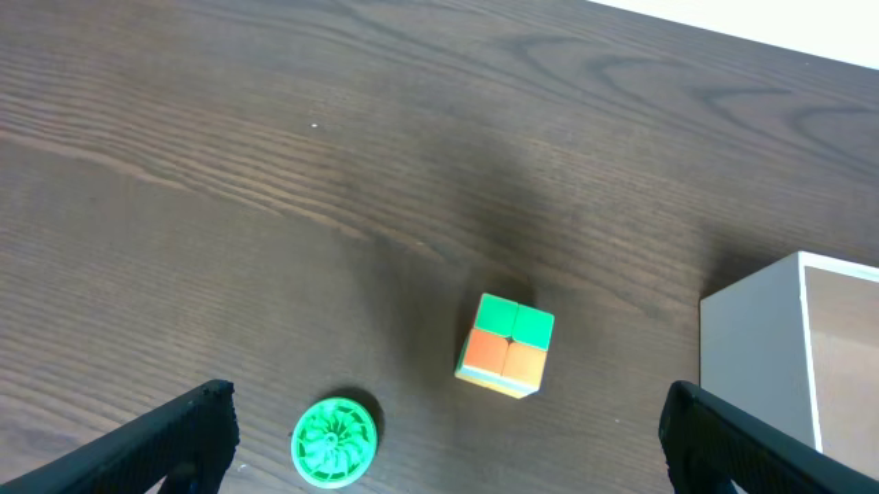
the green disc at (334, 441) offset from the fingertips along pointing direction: 12.1 centimeters
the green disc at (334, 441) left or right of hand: Left
